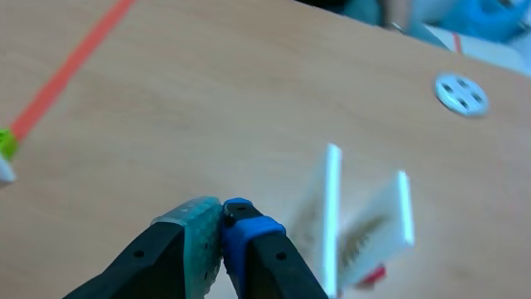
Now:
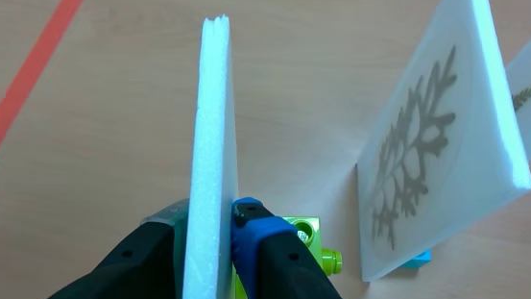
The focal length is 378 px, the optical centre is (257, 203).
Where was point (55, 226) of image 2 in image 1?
[25, 263]
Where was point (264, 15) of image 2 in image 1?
[221, 110]
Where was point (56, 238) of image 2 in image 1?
[24, 274]
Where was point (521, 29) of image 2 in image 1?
[412, 149]
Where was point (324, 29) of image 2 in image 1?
[266, 128]
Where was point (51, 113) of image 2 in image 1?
[34, 167]
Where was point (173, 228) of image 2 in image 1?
on the gripper
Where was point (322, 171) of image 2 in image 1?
hidden
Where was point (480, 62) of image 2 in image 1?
[327, 205]
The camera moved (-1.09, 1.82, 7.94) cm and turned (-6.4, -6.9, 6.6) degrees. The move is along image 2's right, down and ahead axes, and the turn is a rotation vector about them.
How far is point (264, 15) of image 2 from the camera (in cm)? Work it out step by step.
In image 1: (221, 110)
Lens distortion: small
With the camera's turn undone = (221, 110) rotated by (6.4, 6.9, -6.6) degrees = (253, 67)
Parallax in y = 67 - 15 = 52 px
Pixels from centre = 67 - 203 = -136 px
Depth = (focal length · move down - pixels from centre · move ahead) / parallax = (378 · 1.82 - (-136) · 7.94) / 52 = (687.96 - (-1079.84)) / 52 = 1767.8 / 52 = 34.0 cm
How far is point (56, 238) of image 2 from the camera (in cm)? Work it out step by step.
In image 1: (24, 274)
Lens distortion: small
With the camera's turn undone = (24, 274) rotated by (6.4, 6.9, -6.6) degrees = (92, 250)
Parallax in x = 92 - 56 = 36 px
Pixels from centre = 92 - 257 = -165 px
Depth = (focal length · move right - pixels from centre · move ahead) / parallax = (378 · (-1.09) - (-165) · 7.94) / 36 = (-412.02 - (-1310.1)) / 36 = 898.08 / 36 = 24.9 cm
